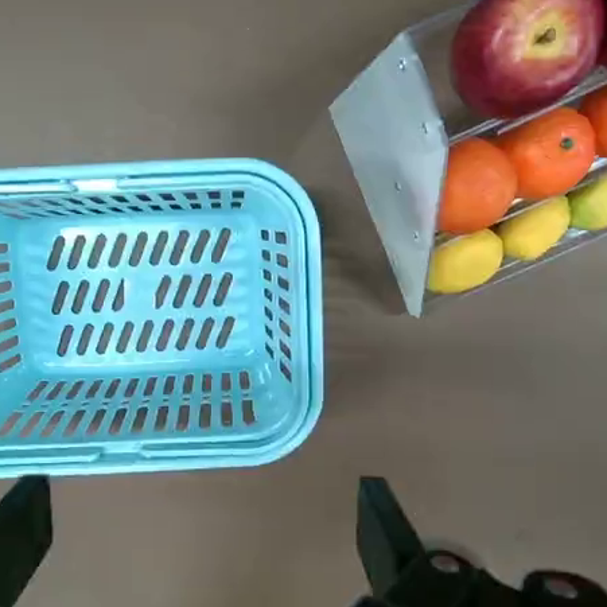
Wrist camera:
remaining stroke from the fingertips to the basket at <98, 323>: 41.1 cm
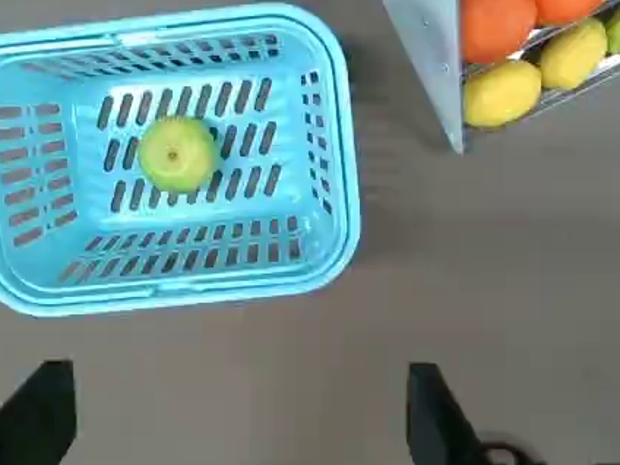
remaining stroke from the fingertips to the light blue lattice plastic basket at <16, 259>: 33.2 cm
